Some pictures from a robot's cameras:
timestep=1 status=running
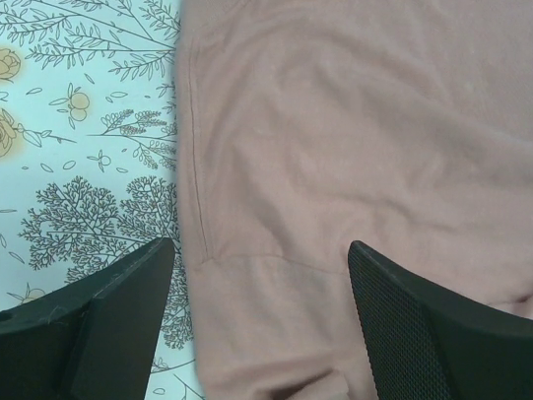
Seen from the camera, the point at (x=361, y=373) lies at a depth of 0.268m.
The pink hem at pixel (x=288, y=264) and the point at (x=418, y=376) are 0.172m apart.
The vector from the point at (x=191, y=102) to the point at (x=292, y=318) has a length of 0.153m.
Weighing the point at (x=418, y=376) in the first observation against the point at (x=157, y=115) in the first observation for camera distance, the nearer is the point at (x=418, y=376) in the first observation.
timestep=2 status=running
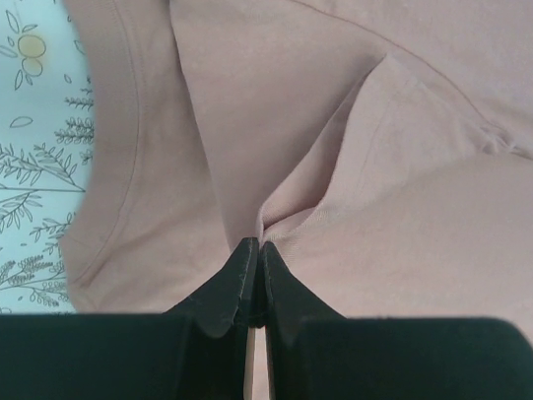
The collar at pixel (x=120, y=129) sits 0.210m from the camera.
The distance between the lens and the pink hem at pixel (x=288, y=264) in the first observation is 0.254m.
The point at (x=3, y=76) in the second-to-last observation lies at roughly 0.210m from the camera.
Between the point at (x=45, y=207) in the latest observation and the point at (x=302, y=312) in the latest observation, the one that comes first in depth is the point at (x=302, y=312) in the latest observation.
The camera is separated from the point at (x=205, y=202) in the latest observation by 0.234m.
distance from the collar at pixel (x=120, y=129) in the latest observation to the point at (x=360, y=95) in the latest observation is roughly 0.140m
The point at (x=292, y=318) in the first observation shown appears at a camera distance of 0.256m.
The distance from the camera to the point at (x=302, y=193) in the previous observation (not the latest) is 0.254m.
